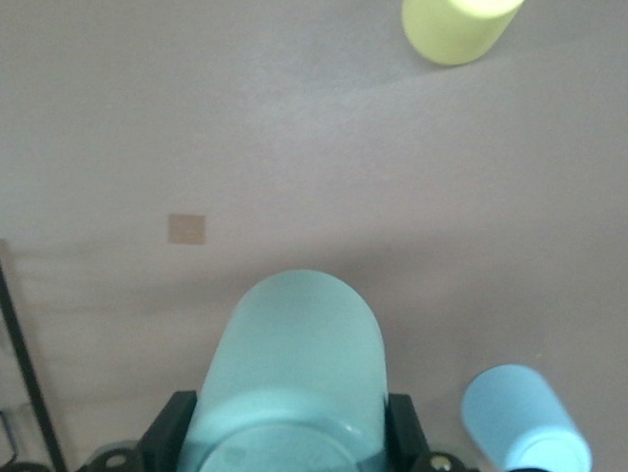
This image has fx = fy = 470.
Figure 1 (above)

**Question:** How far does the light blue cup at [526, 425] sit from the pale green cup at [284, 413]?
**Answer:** 258 millimeters

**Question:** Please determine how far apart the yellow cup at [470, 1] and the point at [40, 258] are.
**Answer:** 365 millimeters

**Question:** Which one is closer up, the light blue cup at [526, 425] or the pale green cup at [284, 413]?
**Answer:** The pale green cup

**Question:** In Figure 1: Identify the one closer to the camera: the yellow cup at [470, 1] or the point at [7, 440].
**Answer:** The yellow cup at [470, 1]

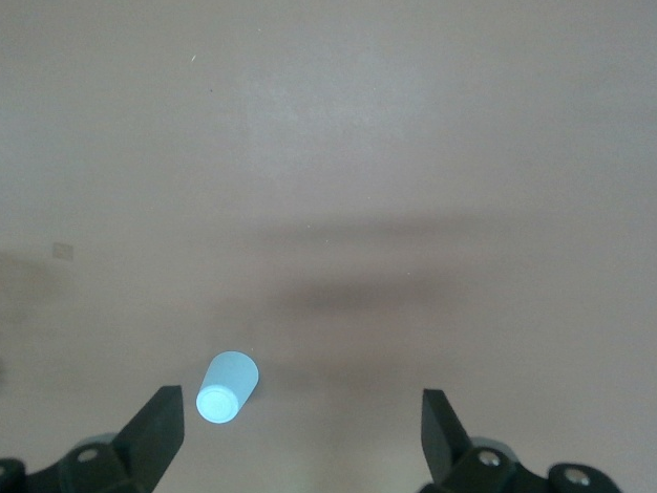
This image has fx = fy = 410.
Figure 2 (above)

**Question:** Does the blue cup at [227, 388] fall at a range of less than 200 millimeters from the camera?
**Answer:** Nope

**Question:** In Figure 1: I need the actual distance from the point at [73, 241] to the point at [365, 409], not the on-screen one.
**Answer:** 333 millimeters

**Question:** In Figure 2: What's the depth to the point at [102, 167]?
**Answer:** 552 millimeters

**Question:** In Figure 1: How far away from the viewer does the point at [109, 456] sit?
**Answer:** 115 millimeters

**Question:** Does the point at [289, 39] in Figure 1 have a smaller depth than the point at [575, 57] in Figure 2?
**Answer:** Yep

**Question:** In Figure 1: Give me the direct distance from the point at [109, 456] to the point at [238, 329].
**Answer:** 56 millimeters

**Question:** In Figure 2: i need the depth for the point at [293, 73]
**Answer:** 519 millimeters

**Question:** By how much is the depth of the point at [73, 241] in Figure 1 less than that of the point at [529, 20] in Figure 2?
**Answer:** 116 millimeters

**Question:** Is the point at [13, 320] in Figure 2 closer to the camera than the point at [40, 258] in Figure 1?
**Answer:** Nope

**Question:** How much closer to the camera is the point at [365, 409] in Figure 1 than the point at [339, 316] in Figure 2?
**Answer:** 463 millimeters

